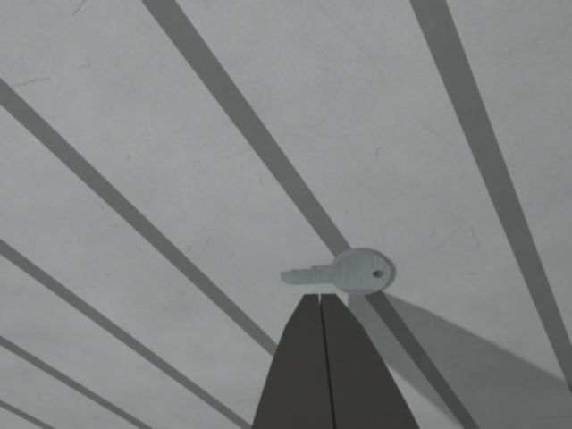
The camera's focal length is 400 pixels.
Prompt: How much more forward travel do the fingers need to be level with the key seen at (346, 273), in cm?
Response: Roughly 1.3 centimetres

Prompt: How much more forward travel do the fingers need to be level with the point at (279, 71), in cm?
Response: Roughly 1.5 centimetres

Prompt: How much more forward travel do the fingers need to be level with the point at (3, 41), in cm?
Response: Roughly 1.9 centimetres

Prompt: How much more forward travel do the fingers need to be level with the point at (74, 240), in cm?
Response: Roughly 2.1 centimetres

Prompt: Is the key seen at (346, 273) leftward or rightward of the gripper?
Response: Right

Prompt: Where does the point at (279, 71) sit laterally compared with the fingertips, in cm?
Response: Left: 1.3 centimetres

